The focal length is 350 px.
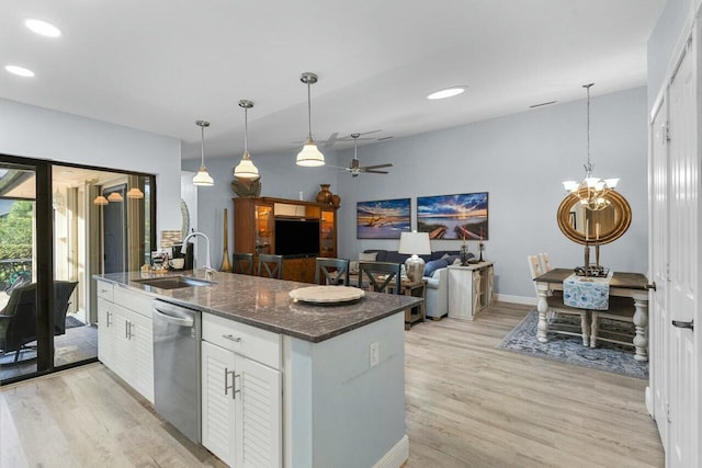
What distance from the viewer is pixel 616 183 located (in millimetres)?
4836

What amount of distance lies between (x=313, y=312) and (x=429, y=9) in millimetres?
1924

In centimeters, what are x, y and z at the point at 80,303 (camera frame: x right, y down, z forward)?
(-272, 69, 347)

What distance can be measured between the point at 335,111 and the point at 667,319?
3389 mm

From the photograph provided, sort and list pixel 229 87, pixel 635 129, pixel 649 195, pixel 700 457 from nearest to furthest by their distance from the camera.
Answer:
pixel 700 457, pixel 649 195, pixel 229 87, pixel 635 129

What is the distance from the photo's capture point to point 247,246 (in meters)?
6.03

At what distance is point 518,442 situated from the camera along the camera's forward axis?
2061 millimetres

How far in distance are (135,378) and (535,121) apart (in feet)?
20.6

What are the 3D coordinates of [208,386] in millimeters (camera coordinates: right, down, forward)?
(-760, 816, 1848)

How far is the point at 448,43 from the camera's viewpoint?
101 inches

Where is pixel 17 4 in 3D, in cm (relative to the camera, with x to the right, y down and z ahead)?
(-173, -118, 178)

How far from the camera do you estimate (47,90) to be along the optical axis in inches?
110

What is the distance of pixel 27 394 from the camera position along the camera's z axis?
2.76 meters

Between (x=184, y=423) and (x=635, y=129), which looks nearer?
(x=184, y=423)

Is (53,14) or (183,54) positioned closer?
(53,14)

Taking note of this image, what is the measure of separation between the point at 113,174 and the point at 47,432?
2.49m

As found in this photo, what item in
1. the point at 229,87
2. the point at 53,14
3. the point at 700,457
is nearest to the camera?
the point at 700,457

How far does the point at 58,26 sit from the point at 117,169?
1951 millimetres

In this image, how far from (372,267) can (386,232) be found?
15.1ft

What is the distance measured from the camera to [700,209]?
1159 millimetres

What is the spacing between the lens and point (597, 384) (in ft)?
9.21

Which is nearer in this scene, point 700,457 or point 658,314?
point 700,457

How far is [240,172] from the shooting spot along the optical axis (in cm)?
313
